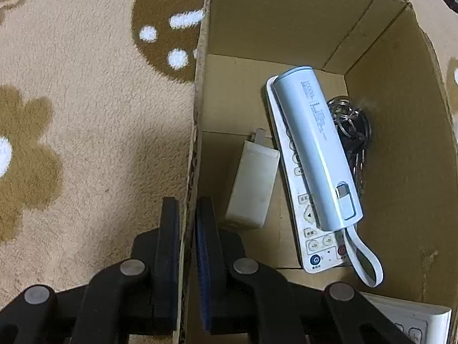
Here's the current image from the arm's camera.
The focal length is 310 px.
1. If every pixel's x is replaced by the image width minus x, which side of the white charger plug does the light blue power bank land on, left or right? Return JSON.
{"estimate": "left"}
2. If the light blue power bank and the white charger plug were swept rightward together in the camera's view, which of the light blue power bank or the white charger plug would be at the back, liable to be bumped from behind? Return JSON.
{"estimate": "the white charger plug"}
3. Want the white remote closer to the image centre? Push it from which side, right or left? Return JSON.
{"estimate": "right"}
